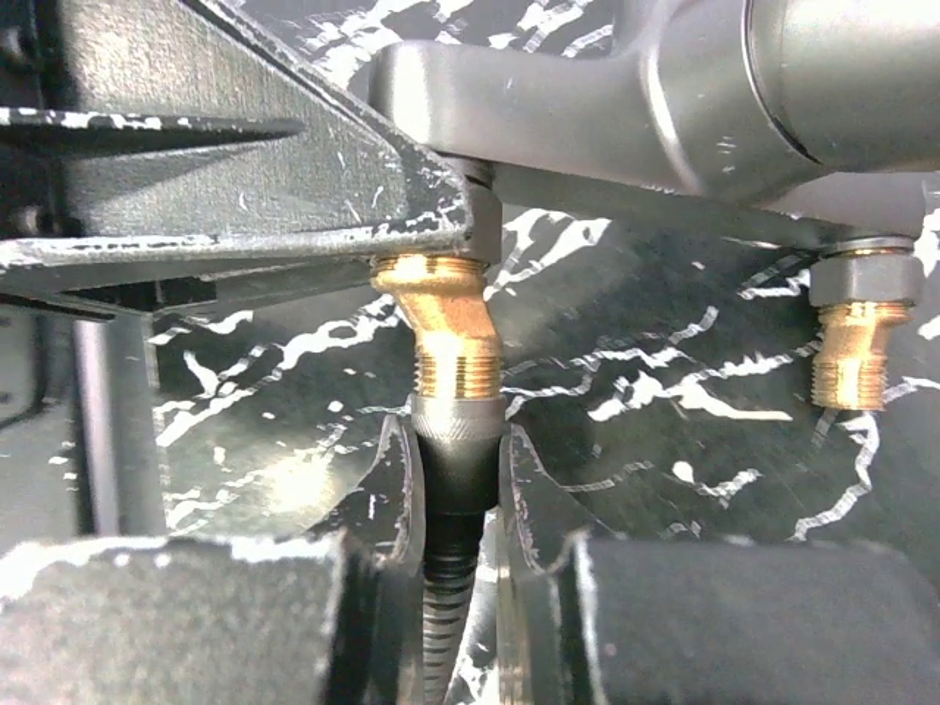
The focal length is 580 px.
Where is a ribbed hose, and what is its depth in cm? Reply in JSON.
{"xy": [458, 539], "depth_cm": 12.3}
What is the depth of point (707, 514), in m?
0.19
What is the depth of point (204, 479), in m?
0.23
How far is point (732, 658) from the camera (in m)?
0.03
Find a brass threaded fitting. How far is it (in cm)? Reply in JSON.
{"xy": [849, 366], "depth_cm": 17.0}
